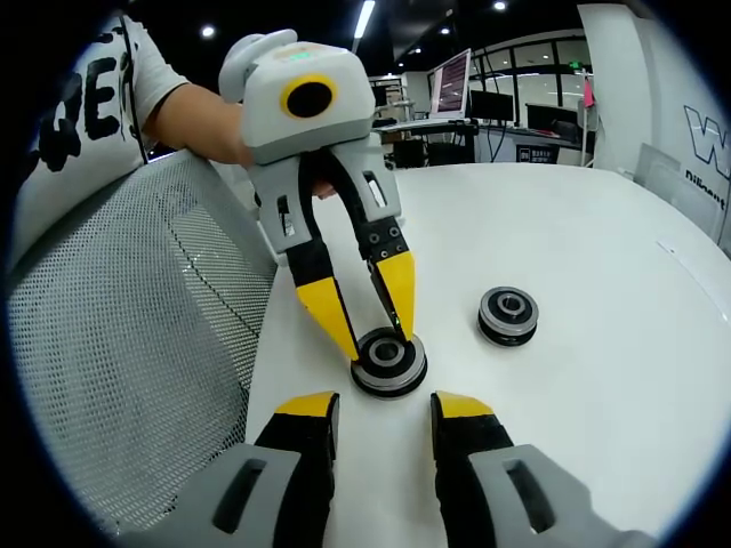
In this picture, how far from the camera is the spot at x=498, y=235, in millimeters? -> Around 244 millimeters.
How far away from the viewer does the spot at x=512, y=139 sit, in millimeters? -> Somewhere near 1478 millimeters.
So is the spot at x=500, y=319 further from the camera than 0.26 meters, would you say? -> no
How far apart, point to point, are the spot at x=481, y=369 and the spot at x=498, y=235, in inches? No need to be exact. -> The distance is about 7 inches.
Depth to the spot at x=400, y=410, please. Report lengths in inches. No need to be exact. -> Close to 5 inches.
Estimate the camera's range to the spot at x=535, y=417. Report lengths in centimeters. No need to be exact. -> Its depth is about 10 centimeters.
